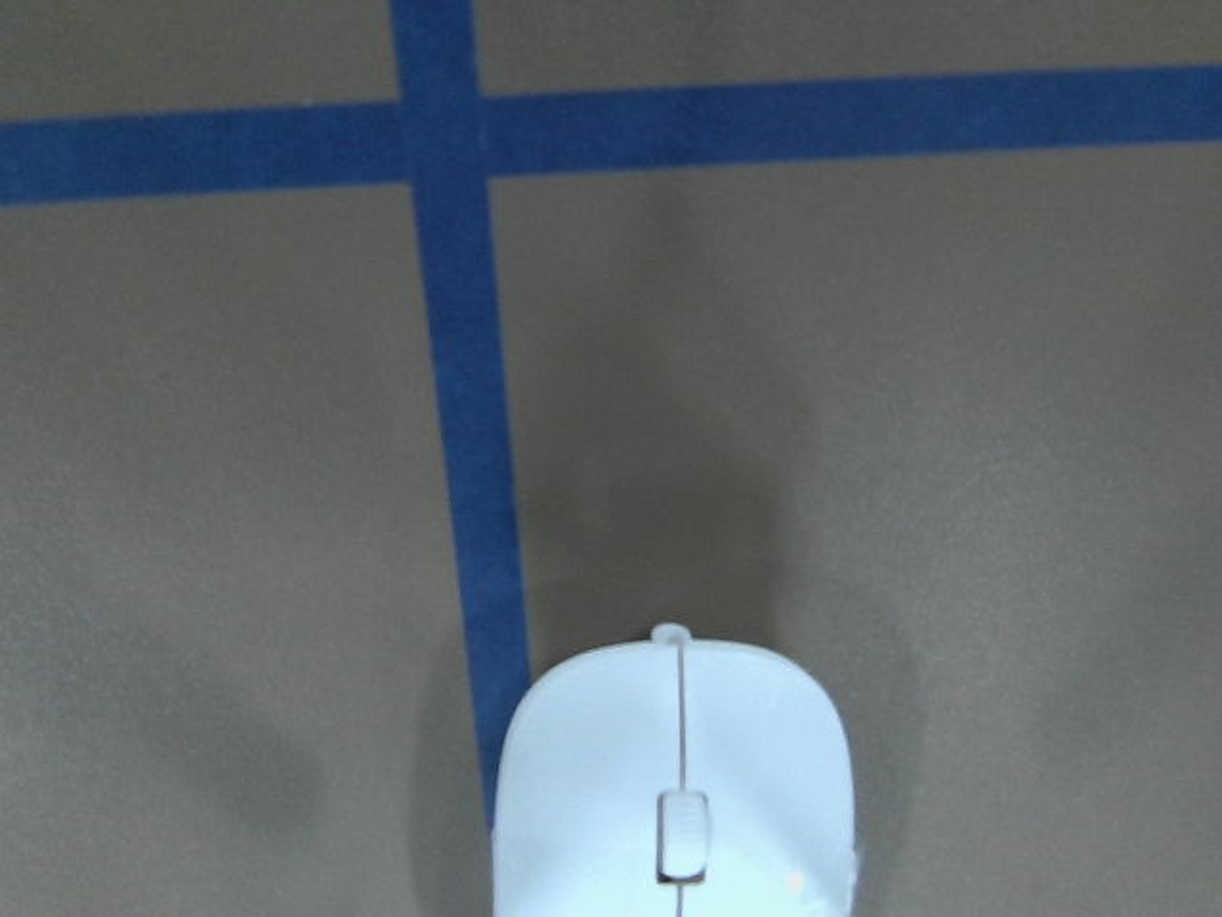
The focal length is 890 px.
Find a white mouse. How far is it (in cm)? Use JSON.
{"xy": [676, 778], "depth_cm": 12.7}
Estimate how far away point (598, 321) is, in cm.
12.6
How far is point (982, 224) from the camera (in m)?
0.125
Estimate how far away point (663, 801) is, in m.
0.126
